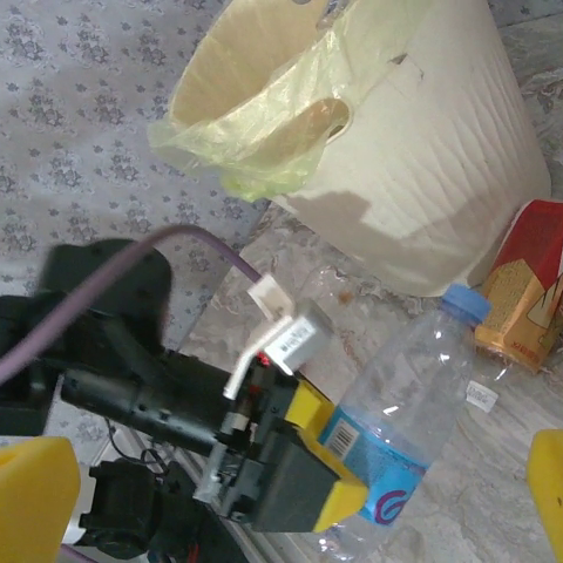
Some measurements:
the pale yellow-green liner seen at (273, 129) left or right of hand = left
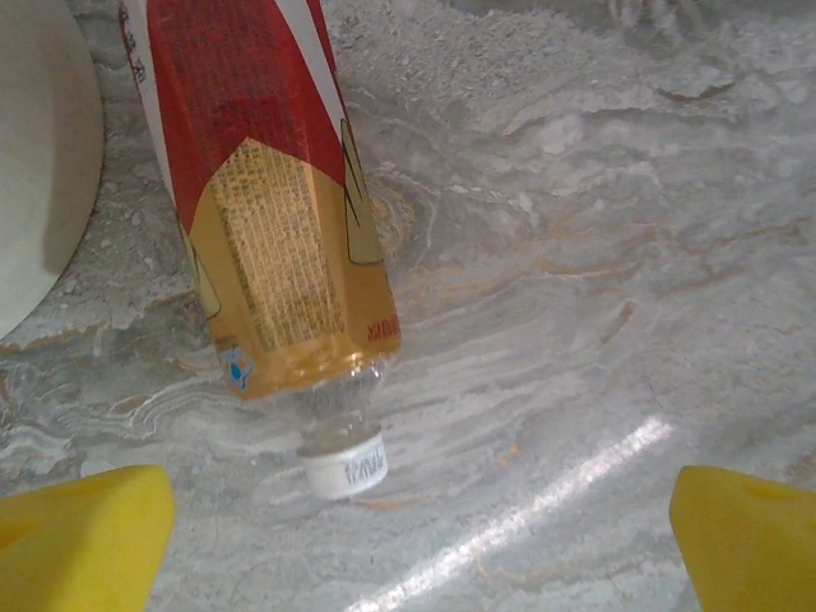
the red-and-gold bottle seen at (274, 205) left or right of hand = left
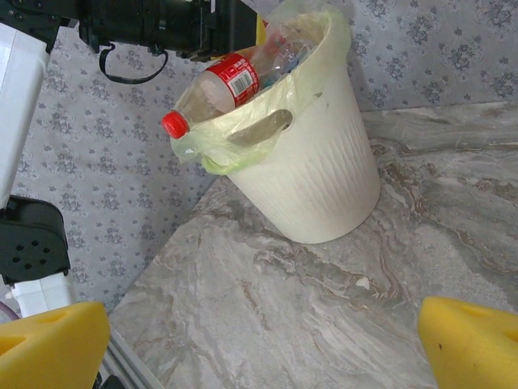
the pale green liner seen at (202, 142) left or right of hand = left
